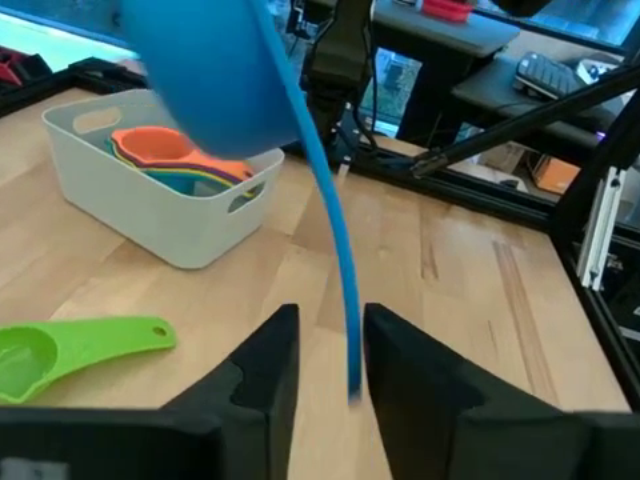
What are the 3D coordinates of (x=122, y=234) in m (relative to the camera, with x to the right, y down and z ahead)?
(-0.183, -0.006, 0.386)

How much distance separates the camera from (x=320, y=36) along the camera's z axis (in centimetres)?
50.1

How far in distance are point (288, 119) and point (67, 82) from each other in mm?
634

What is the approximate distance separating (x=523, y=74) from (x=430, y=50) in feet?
0.820

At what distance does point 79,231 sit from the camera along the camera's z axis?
0.375 m

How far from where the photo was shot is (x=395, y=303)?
1.352 ft

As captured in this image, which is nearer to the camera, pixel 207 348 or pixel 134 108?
pixel 207 348

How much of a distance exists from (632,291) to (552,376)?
0.328 metres

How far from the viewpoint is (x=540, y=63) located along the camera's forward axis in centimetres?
112.3

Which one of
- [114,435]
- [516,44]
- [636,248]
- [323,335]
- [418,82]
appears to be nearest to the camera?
[114,435]

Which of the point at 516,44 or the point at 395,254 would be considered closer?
the point at 395,254

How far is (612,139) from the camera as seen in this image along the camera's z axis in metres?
0.535

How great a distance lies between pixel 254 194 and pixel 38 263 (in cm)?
19.2

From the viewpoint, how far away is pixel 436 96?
2.976 feet

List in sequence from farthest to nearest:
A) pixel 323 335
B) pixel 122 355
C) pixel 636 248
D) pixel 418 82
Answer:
pixel 418 82, pixel 636 248, pixel 323 335, pixel 122 355

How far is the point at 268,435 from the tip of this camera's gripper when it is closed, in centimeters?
5.4

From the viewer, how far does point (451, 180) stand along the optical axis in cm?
63.2

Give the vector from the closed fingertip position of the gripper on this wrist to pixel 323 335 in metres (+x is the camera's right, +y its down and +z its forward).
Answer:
(0.000, 0.058, 0.247)

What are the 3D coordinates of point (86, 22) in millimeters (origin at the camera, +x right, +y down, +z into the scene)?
(-1722, -1606, 3050)

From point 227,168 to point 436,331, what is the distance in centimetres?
24.6

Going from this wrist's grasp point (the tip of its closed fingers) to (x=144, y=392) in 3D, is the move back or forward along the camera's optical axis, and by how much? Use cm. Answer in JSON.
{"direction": "forward", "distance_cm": 16.4}

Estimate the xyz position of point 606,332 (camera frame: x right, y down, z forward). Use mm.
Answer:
(293, 95, 461)

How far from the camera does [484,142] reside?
0.556 metres

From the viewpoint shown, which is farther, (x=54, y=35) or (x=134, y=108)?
(x=54, y=35)

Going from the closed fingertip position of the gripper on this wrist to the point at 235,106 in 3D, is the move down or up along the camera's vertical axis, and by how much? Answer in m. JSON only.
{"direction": "up", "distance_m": 0.050}

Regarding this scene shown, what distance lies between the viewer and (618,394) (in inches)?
15.67

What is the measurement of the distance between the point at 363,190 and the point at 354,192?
19 mm
